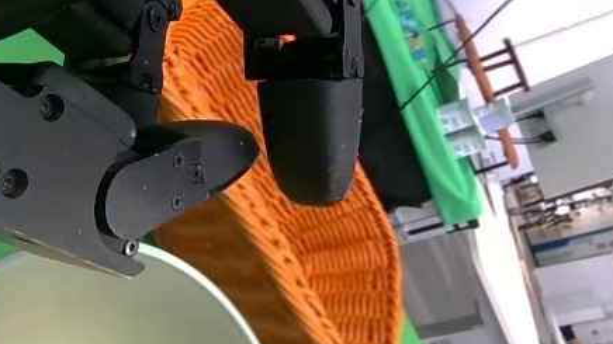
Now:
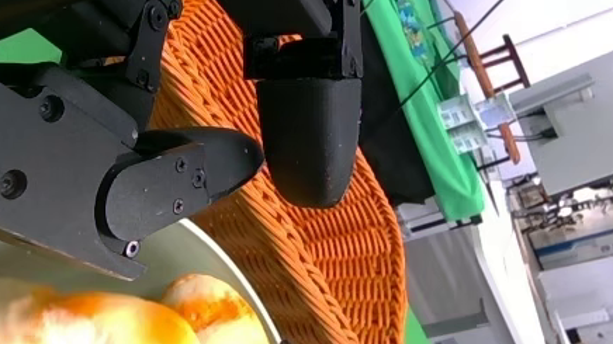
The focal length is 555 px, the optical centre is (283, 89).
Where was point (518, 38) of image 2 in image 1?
[519, 39]
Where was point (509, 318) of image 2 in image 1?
[504, 320]
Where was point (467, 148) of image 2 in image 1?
[465, 152]
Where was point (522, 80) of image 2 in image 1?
[522, 84]
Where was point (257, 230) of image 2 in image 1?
[255, 255]
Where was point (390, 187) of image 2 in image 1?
[387, 190]
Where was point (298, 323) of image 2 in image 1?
[293, 343]
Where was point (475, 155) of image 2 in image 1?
[474, 159]
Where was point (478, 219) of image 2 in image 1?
[475, 224]
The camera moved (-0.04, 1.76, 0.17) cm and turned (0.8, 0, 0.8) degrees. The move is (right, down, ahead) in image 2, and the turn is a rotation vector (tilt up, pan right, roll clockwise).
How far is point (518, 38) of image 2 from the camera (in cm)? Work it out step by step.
Same point in image 1: (519, 39)
Lens distortion: small
Without the rotation = (519, 39) rotated by (-0.8, 0, -0.8) degrees = (518, 44)
Parallax in y = 44 - 38 = 6 px, too small to triangulate
Depth ≈ 191.9 cm
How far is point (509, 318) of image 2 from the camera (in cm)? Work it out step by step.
Same point in image 1: (504, 320)
Lens distortion: small
Without the rotation = (504, 320) rotated by (-0.8, 0, -0.8) degrees = (509, 326)
Parallax in y = 326 - 318 = 8 px, too small to triangulate
Depth ≈ 110.6 cm
